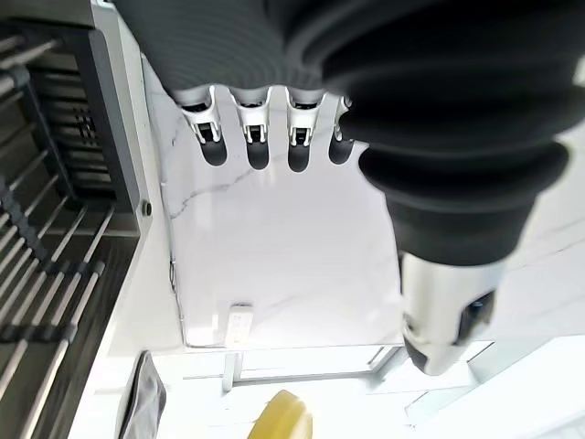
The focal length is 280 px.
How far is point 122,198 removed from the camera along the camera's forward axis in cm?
37.8

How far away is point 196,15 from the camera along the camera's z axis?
0.061 meters

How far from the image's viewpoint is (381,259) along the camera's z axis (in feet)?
2.538

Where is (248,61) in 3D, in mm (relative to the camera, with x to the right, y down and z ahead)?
(-13, -43, 72)

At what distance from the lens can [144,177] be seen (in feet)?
1.378

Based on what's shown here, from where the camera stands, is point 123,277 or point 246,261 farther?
point 246,261

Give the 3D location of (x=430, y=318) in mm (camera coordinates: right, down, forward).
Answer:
(41, 26, 89)

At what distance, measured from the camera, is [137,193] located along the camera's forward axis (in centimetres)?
39.5

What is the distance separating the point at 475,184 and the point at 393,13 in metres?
0.035

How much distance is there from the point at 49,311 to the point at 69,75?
23.2 centimetres

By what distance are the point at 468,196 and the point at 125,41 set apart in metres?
0.391

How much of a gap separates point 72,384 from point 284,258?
0.489m

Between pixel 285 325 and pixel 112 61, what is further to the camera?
pixel 285 325

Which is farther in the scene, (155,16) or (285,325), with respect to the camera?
(285,325)

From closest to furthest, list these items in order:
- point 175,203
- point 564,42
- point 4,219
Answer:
point 564,42, point 4,219, point 175,203

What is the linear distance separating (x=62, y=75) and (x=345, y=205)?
497 millimetres

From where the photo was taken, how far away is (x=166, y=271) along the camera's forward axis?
0.633 meters

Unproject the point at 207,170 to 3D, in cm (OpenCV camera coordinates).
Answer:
(-17.2, -12.2, 53.8)

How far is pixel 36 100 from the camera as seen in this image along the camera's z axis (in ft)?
0.931

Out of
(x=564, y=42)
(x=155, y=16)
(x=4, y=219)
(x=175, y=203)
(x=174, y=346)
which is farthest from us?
(x=174, y=346)

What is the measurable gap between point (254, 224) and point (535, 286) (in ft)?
2.945

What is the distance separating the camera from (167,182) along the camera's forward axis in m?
0.539

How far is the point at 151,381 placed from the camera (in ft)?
1.697
